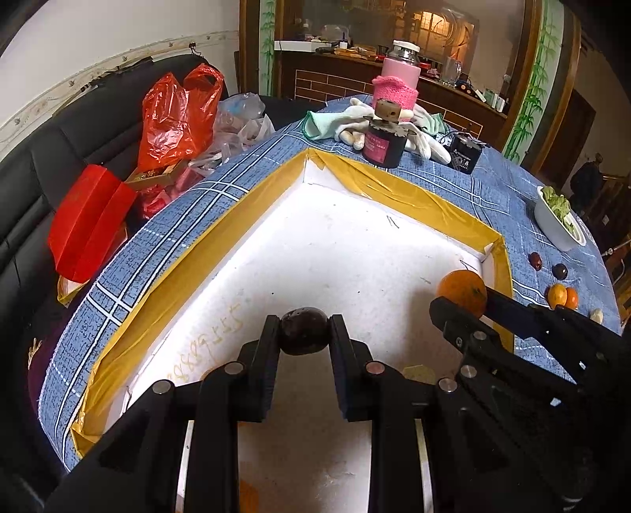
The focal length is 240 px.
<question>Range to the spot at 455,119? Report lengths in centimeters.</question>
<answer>81.2 cm.</answer>
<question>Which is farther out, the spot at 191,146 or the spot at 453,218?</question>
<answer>The spot at 191,146.</answer>
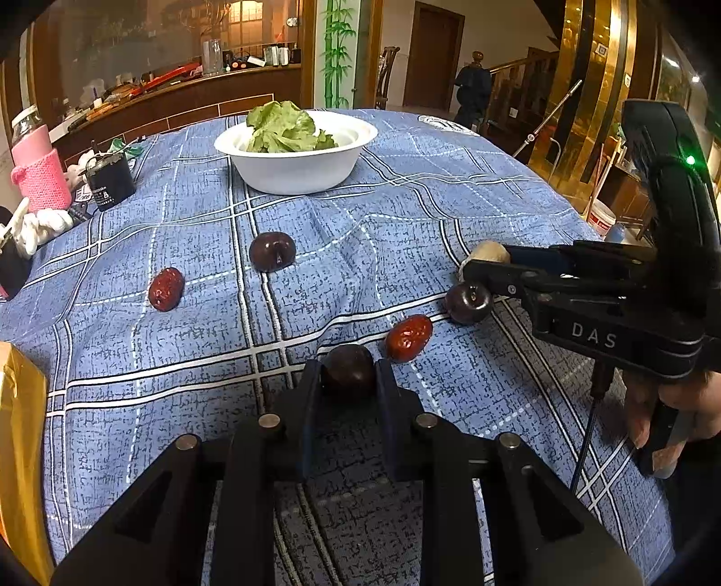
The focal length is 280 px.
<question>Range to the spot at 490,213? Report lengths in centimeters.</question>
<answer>22.9 cm.</answer>
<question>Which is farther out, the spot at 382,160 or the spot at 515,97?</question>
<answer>The spot at 515,97.</answer>
